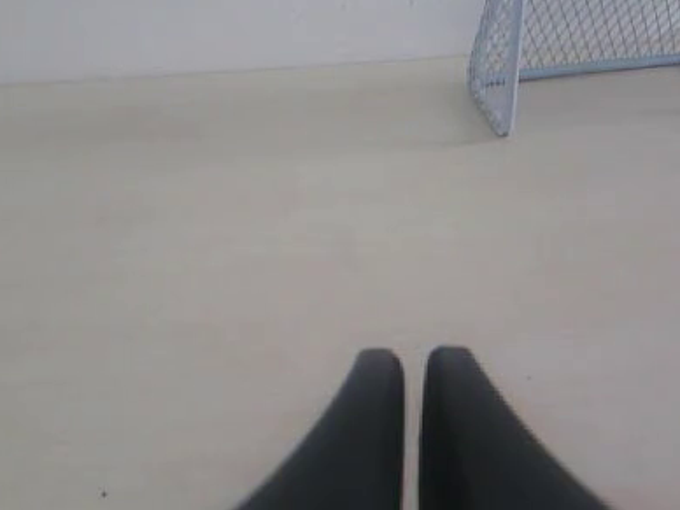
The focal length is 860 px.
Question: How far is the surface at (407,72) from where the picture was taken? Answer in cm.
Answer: 69.4 centimetres

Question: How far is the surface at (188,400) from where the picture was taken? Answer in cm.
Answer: 39.6 centimetres

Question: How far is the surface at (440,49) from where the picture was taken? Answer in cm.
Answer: 71.0 centimetres

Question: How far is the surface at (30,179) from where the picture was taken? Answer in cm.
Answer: 57.5 centimetres

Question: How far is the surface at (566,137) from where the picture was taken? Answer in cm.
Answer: 57.7 centimetres

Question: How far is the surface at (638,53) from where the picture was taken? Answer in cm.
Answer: 67.9 centimetres

